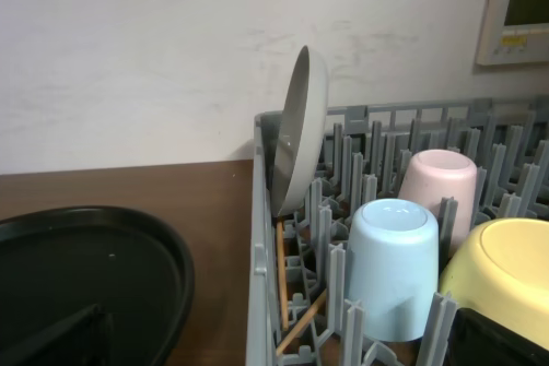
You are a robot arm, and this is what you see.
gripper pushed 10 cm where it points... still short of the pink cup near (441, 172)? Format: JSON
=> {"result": true}
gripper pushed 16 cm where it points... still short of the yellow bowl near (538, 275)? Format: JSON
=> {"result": false}
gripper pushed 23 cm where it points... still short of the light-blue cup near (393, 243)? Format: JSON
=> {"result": false}
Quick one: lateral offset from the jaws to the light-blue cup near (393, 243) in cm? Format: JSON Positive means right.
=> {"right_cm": 7}
